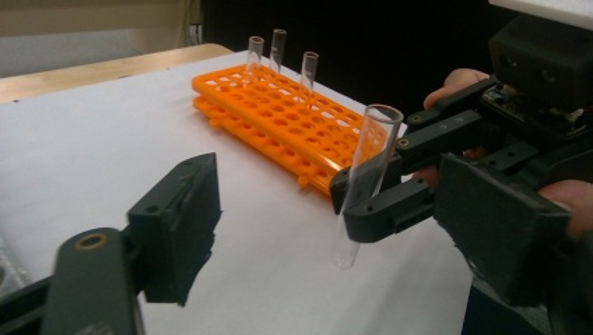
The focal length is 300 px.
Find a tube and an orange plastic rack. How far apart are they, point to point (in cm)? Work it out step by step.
Tube: at (382, 120), depth: about 11.7 cm
Orange plastic rack: at (304, 130), depth: about 33.0 cm
Offset across the image: about 3.3 cm
Depth offset = 33.0 - 11.7 = 21.3 cm
Distance = sqrt(offset across the image^2 + depth offset^2) = sqrt(3.3^2 + 21.3^2) = 21.6 cm
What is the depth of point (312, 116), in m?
0.36
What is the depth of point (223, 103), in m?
0.35
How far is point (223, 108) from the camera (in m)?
0.35
